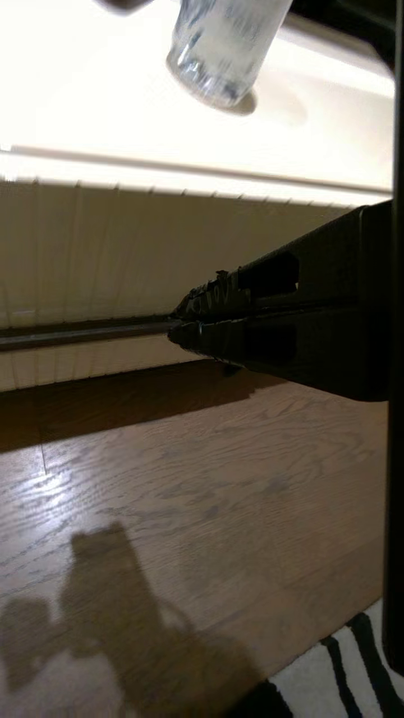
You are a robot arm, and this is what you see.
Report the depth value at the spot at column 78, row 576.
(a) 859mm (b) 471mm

b

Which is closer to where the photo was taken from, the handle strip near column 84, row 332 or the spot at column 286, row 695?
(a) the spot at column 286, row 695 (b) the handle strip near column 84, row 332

b

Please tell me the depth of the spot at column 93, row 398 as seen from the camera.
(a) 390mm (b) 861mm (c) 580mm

c

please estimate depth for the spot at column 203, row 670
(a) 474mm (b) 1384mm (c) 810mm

a

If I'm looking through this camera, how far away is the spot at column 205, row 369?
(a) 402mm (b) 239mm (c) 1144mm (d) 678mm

d

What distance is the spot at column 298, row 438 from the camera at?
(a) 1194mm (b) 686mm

b

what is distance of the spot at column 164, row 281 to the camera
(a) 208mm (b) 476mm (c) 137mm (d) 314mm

d

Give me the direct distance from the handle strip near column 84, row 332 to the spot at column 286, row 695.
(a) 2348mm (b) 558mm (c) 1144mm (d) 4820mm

b

